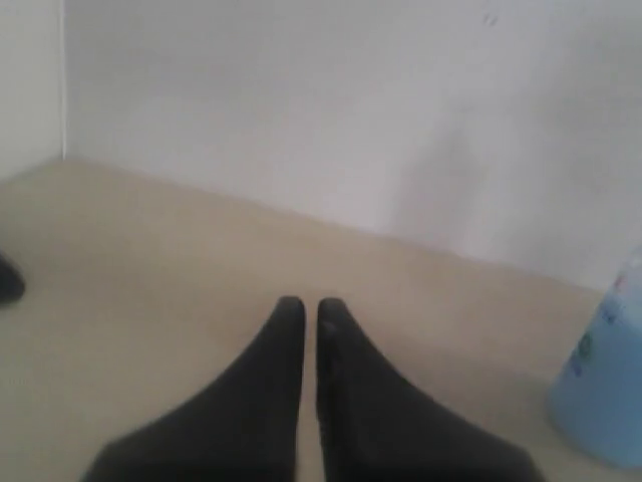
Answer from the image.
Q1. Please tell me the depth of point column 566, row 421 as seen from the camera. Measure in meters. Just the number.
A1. 0.393

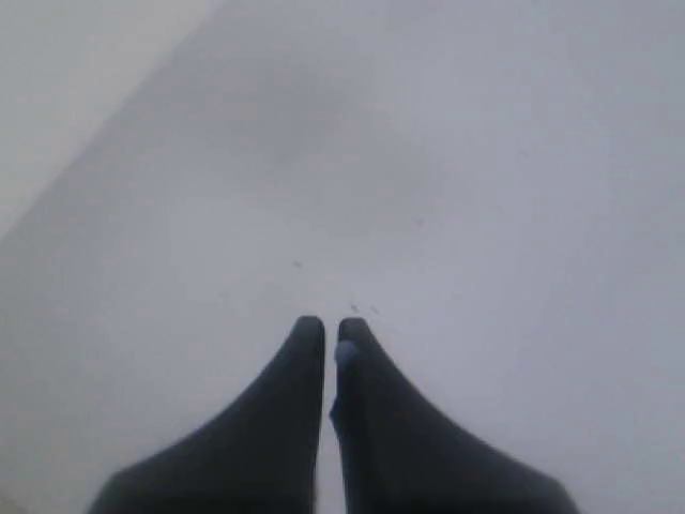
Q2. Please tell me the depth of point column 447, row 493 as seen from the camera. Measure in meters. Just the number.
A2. 0.053

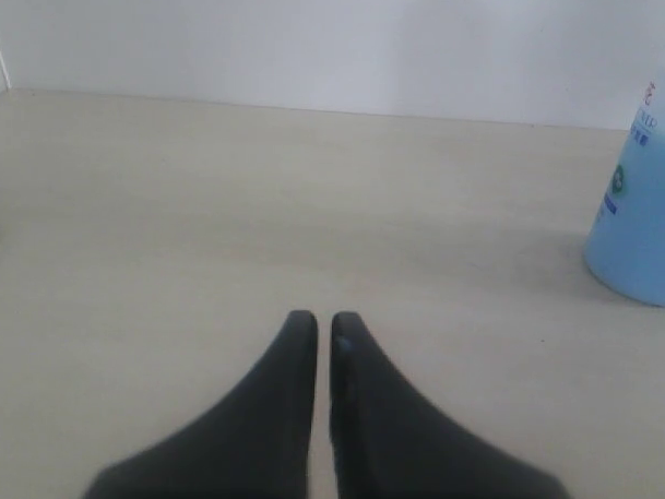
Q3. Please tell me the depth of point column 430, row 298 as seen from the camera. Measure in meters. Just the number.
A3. 0.377

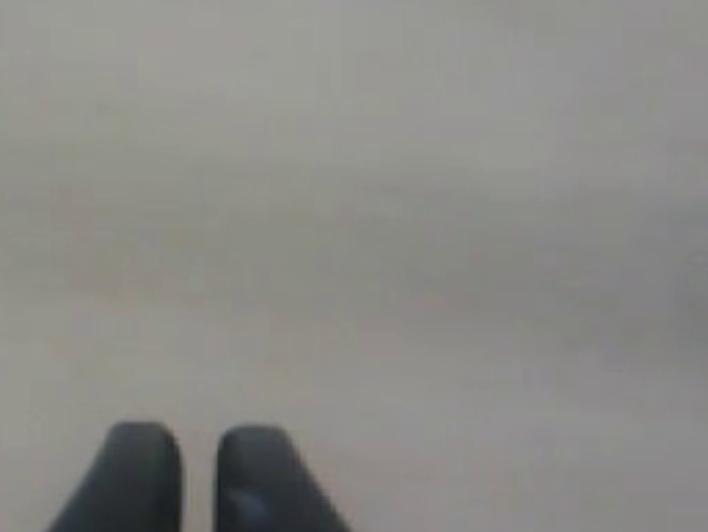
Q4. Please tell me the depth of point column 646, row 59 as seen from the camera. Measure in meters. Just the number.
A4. 0.536

